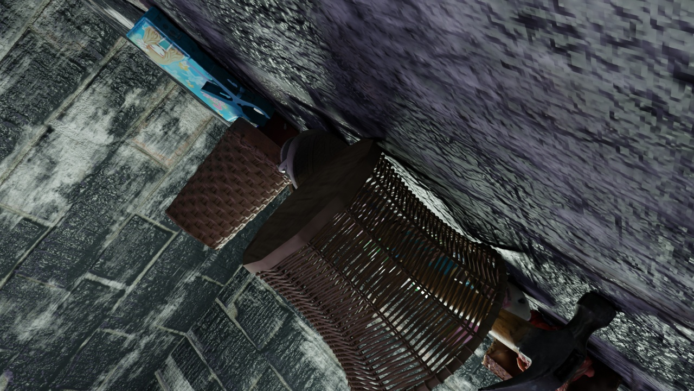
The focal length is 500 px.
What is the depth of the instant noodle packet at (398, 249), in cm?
110.7
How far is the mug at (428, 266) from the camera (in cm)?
87.5
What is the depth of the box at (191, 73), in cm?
89.0
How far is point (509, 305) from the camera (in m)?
0.665
